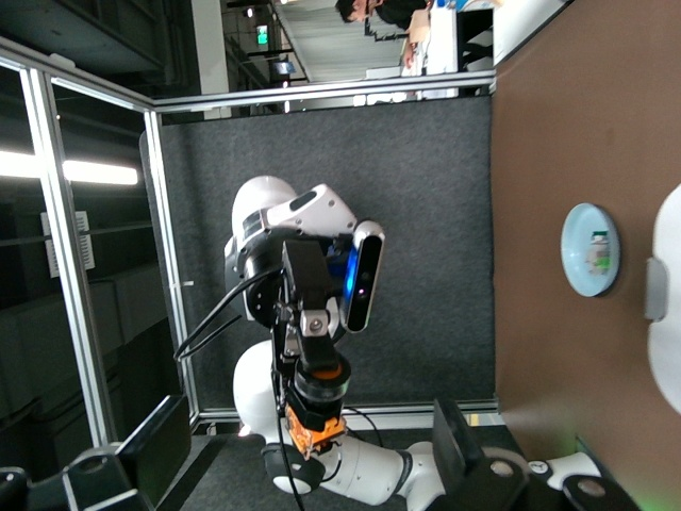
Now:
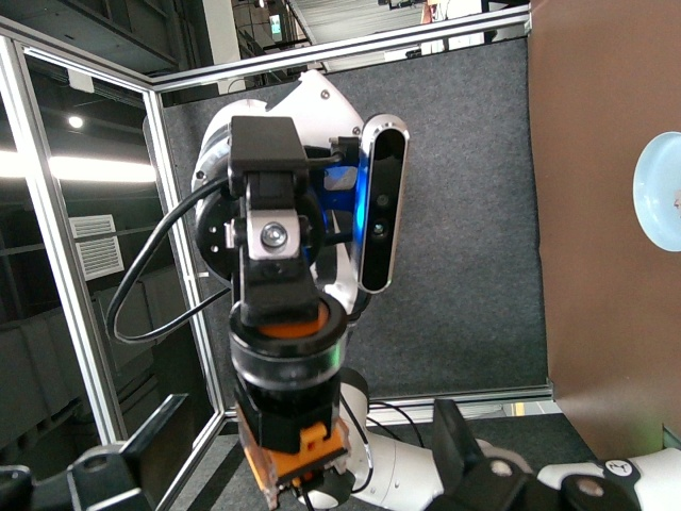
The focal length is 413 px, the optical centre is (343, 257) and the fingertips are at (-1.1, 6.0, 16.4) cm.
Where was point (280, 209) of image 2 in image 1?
[318, 309]
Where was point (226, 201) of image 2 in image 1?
[270, 280]
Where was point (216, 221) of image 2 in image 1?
[261, 291]
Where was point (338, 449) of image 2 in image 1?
[340, 432]
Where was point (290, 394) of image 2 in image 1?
[323, 404]
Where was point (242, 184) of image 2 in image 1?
[299, 295]
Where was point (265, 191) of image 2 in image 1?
[310, 298]
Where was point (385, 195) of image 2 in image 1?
[367, 272]
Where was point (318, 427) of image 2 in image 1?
[333, 420]
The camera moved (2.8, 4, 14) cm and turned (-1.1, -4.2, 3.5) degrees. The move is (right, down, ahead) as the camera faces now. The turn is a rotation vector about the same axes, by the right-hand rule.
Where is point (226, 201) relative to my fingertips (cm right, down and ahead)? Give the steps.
In image 1: (270, 280)
Lens distortion: small
With the camera's turn undone = (270, 280) rotated by (1.1, 4.2, -3.5) degrees = (302, 275)
Shift in x = 302 - 226 = 76 px
Pixels from centre = 302 - 343 = -41 px
Depth = (focal length × move right - pixels from centre × move ahead) / shift = (413 × 2.8 - (-41) × 14) / 76 = (1156.4 - (-574)) / 76 = 1730.4 / 76 = 22.8 cm
Right of the camera = (x - centre x) × depth / focal length = (226 - 343) × 22.8 / 413 = -6.5 cm
Down from the camera = (y - centre y) × depth / focal length = (201 - 257) × 22.8 / 413 = -3.1 cm
Offset = (right, down, depth) - fingertips = (-6.5, -3.1, 22.8) - (-1.1, 6.0, 16.4) = (-5.4, -9.1, 6.4) cm
Between the fingers? no
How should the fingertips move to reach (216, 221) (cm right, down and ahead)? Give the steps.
In image 1: (261, 291)
Lens distortion: small
With the camera's turn undone = (261, 291) rotated by (1.1, 4.2, -3.5) degrees = (294, 287)
Shift in x = 294 - 216 = 78 px
Pixels from centre = 294 - 343 = -49 px
Depth = (focal length × move right - pixels from centre × move ahead) / shift = (413 × 2.8 - (-49) × 14) / 78 = (1156.4 - (-686)) / 78 = 1842.4 / 78 = 23.6 cm
Right of the camera = (x - centre x) × depth / focal length = (216 - 343) × 23.6 / 413 = -7.3 cm
Down from the camera = (y - centre y) × depth / focal length = (221 - 257) × 23.6 / 413 = -2.1 cm
Offset = (right, down, depth) - fingertips = (-7.3, -2.1, 23.6) - (-1.1, 6.0, 16.4) = (-6.2, -8.1, 7.2) cm
Between the fingers? no
